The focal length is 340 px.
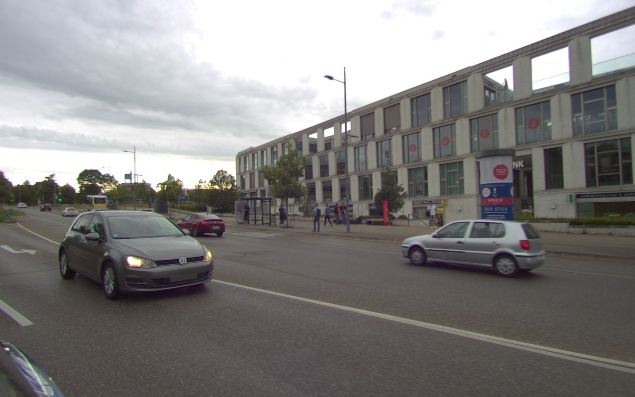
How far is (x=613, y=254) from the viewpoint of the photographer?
38.3ft

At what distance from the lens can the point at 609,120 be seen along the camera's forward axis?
2630 cm

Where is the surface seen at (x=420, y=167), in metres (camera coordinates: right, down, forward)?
(11.58, -3.43, 39.22)

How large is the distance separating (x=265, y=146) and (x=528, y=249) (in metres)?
63.9

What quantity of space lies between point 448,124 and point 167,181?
115 ft

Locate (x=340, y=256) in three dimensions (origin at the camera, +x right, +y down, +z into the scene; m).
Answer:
(0.84, 2.12, 12.94)

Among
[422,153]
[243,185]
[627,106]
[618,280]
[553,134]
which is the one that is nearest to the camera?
[618,280]

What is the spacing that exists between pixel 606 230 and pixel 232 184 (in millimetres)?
46466

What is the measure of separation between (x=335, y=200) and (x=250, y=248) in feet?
117

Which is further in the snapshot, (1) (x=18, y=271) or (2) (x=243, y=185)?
(2) (x=243, y=185)

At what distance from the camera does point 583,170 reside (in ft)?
89.2

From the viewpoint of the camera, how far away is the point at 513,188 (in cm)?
1625

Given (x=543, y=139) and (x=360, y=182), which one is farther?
(x=360, y=182)

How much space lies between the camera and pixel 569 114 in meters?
27.9

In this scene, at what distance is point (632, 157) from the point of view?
25173 mm

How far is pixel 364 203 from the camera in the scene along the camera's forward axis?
46.2m

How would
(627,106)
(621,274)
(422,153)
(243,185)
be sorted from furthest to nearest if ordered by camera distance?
(243,185) > (422,153) > (627,106) > (621,274)

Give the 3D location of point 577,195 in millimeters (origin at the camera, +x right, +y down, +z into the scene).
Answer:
(20139, -185, 27413)

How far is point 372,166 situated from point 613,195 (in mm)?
24365

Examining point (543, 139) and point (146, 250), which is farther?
point (543, 139)

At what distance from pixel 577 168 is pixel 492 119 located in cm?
844

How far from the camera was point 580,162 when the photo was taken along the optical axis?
2733cm

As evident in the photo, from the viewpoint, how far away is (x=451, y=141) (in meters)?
36.5
